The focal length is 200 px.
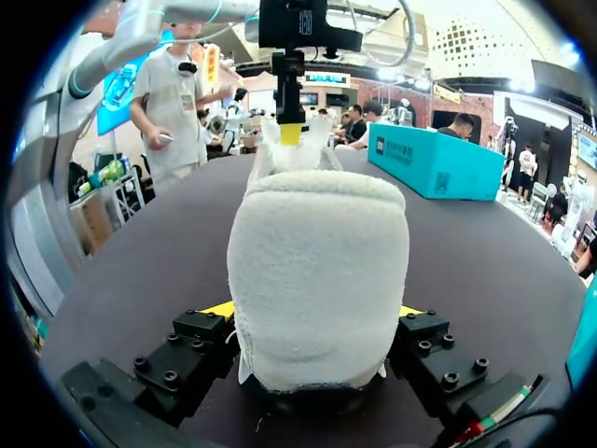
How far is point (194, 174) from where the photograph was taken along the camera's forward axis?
1.830 feet

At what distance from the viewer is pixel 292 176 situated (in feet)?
0.201

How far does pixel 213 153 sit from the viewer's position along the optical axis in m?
2.423

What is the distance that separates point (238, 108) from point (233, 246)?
3.158m

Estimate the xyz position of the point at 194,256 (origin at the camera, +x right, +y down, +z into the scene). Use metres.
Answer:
(-0.140, 0.032, 0.203)

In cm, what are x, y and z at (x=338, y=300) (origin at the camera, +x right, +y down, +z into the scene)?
(0.8, 2.2, 5.8)

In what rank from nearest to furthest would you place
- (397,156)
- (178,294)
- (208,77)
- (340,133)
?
(178,294)
(397,156)
(340,133)
(208,77)

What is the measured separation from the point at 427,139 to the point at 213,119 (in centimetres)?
412.4

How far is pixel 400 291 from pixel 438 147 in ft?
1.194

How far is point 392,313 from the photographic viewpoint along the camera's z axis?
6.2 centimetres

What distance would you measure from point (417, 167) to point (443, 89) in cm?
653.2

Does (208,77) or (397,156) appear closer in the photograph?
(397,156)

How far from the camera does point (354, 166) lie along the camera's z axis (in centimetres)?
56.8

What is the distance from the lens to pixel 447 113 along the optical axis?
153.67 inches

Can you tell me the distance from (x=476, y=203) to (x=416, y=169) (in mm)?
189

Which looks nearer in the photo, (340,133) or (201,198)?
(201,198)

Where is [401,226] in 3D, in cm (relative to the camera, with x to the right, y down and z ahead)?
(3.0, -0.1, 6.1)

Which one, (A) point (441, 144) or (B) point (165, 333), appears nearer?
(B) point (165, 333)

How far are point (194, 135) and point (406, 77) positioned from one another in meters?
6.688

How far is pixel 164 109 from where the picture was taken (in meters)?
0.582

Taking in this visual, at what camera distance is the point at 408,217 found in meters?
0.287

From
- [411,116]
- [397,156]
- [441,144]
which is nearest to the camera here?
[441,144]

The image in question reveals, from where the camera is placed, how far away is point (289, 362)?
0.056 metres
